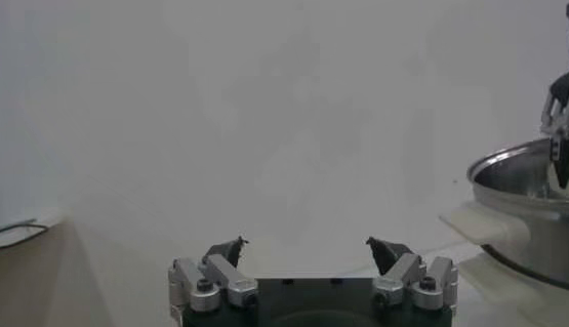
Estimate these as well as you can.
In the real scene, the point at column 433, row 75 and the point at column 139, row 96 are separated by 53.9cm, point to point.
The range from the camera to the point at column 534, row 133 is 65.0cm.
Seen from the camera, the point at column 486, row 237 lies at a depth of 28.5cm.
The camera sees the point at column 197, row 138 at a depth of 63.1cm.
